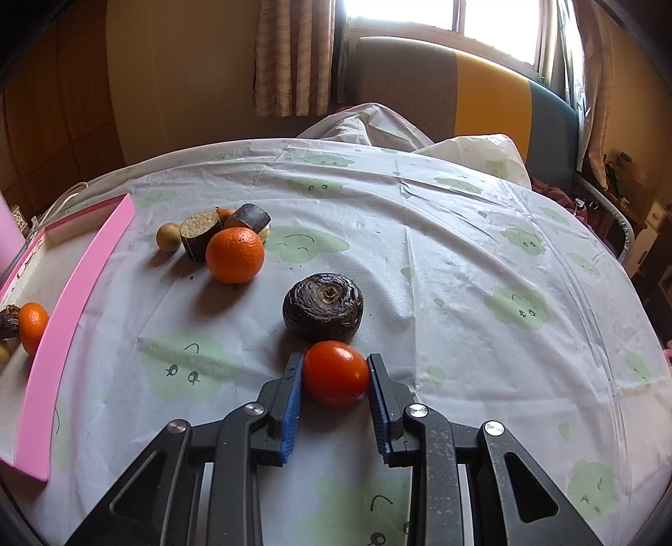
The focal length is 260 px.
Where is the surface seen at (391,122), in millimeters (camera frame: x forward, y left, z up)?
(594, -161, 476)

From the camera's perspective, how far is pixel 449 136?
789mm

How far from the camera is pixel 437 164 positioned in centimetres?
35.0

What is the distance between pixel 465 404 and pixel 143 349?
0.614 ft

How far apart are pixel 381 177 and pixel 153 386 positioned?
1.007 feet

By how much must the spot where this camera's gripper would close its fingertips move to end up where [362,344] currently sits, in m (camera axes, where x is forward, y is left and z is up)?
(0.009, -0.014, 0.009)

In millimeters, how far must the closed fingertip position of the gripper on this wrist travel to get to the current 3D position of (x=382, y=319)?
40

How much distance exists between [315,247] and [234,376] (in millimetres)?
114

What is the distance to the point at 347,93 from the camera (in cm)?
83.2

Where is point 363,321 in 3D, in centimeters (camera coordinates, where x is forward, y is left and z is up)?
(14.9, -1.7, -1.6)

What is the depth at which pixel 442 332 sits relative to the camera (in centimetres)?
14.5

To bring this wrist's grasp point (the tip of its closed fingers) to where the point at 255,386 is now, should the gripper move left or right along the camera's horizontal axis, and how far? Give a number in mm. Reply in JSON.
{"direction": "left", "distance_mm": 40}

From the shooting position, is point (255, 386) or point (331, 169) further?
point (331, 169)

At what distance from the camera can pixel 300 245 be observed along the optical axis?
0.647ft

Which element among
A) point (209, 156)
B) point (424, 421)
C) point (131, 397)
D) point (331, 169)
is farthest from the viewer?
point (209, 156)

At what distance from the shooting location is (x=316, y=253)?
0.625 ft

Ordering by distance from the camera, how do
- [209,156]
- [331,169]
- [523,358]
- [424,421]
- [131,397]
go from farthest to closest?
[209,156], [331,169], [523,358], [131,397], [424,421]

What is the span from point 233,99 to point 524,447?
4.657ft

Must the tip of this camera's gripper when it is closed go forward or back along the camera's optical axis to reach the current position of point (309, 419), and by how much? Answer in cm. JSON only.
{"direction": "back", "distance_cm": 2.1}

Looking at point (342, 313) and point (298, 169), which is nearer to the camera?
point (342, 313)

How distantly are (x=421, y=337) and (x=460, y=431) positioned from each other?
0.075 metres

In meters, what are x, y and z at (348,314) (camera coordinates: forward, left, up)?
(0.127, -0.007, -0.010)

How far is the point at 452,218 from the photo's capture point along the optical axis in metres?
0.236

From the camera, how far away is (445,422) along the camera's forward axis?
71 mm

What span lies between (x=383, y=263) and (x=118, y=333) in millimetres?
198

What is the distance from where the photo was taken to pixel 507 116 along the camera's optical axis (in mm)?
687

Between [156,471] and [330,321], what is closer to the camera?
[156,471]
